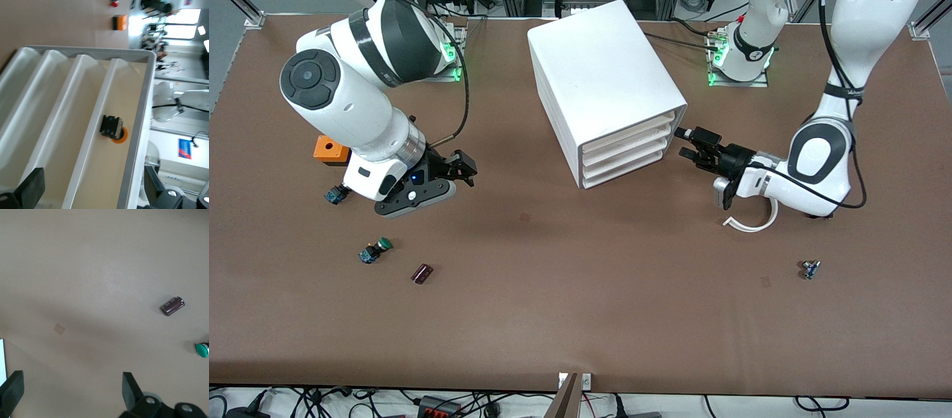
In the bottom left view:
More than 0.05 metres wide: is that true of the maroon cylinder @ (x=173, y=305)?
No
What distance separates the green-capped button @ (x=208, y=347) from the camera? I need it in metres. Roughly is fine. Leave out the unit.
0.43
